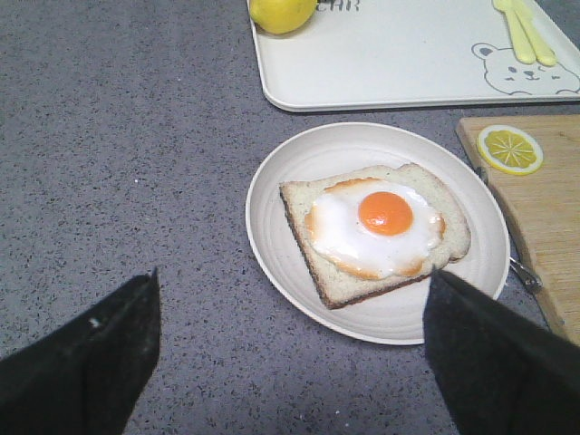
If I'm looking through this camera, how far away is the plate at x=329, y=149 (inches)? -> 15.5 inches.
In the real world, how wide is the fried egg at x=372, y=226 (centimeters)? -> 9.0 centimeters.
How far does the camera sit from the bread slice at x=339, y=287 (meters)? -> 0.308 meters.
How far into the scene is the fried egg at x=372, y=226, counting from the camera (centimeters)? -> 33.1 centimeters.
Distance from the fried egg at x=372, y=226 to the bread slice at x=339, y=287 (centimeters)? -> 5.4 centimeters.
